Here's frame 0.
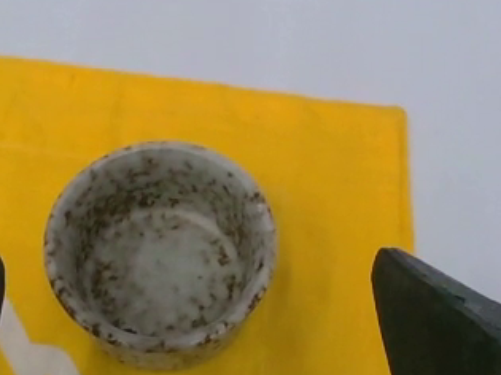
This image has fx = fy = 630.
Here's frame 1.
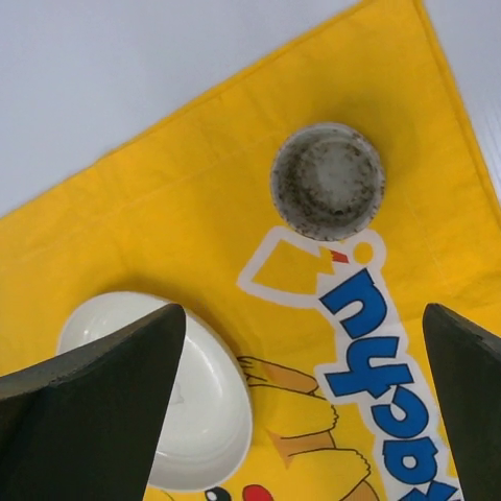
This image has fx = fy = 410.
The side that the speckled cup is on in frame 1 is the right.
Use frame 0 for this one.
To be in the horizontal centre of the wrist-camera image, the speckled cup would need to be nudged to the right.
